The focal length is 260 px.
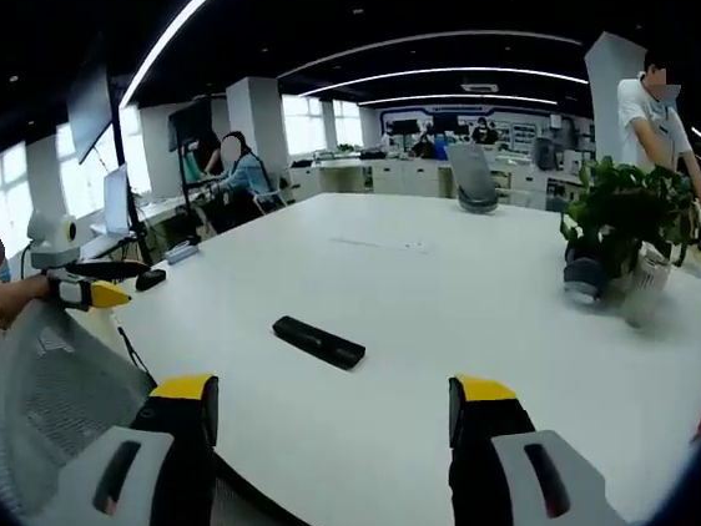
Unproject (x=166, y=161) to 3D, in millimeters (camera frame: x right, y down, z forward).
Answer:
(-3041, -1703, 3345)

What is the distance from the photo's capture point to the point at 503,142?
4.099m

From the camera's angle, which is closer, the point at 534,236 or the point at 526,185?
the point at 534,236

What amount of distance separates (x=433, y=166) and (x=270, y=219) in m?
2.074

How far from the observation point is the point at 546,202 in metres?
1.935

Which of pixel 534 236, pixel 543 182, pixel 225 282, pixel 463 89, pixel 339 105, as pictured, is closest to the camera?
pixel 225 282

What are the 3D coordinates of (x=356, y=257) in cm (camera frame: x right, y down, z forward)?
(1.3, -1.3, 61.8)

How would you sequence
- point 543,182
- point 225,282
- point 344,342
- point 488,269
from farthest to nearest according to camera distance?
1. point 543,182
2. point 225,282
3. point 488,269
4. point 344,342

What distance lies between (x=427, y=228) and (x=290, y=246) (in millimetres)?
408

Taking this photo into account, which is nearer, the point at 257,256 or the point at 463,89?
the point at 257,256

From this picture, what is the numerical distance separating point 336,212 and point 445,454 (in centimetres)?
91.7

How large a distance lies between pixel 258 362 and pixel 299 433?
0.433ft

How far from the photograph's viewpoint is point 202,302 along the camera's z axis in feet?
1.592

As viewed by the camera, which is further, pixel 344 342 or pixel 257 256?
pixel 257 256

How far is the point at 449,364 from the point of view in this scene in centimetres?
30.3

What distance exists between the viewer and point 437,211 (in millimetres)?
922

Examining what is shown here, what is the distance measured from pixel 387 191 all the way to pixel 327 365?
2733mm

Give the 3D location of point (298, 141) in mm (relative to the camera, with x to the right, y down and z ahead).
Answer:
(-1039, -2505, 4915)

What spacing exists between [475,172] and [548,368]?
1.543 meters

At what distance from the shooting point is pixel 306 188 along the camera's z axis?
11.336 feet

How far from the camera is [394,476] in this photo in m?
0.181

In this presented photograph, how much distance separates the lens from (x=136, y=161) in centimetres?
289.4

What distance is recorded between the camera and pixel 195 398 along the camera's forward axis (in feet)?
0.256
